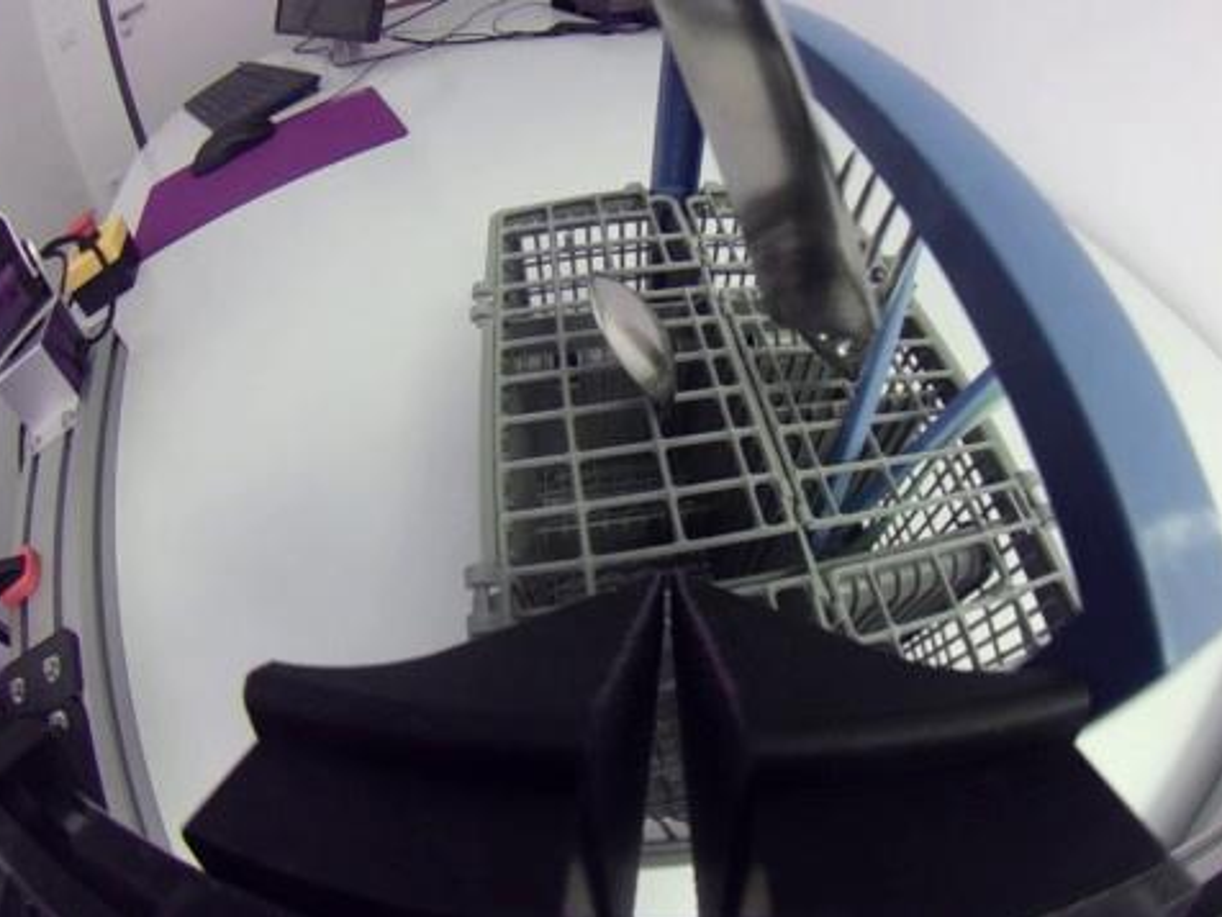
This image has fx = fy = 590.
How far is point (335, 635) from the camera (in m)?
0.22
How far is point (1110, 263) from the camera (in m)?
0.48
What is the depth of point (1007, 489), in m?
0.14
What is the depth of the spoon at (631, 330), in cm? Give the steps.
Physical size ≈ 3.3 cm
Endpoints: (594, 275), (671, 390)
Size in the image = √((671 − 594)² + (390 − 275)²) = 138 px
Distance = focal length × physical size ÷ size in the image = 590 × 3.3 ÷ 138 = 14.1 cm
